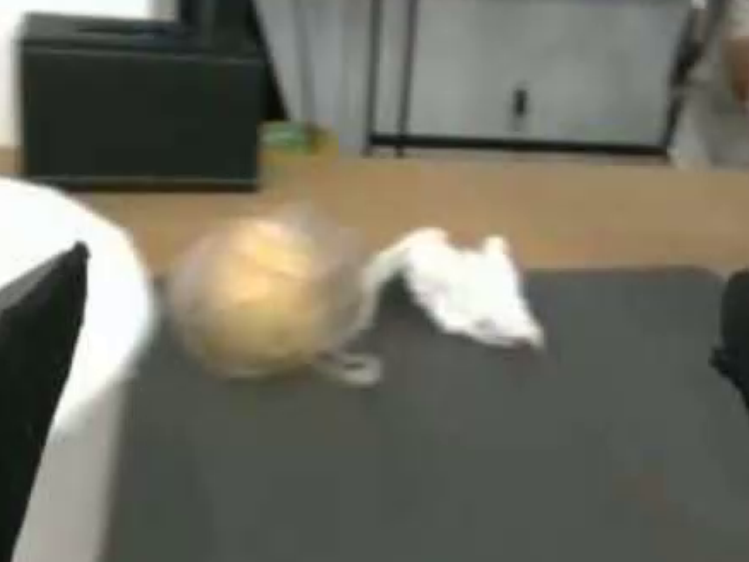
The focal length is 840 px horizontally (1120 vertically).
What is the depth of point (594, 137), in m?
3.58
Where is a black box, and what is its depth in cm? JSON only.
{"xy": [130, 105], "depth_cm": 68.5}
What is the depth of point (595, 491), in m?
0.41
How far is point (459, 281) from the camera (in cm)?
53.2
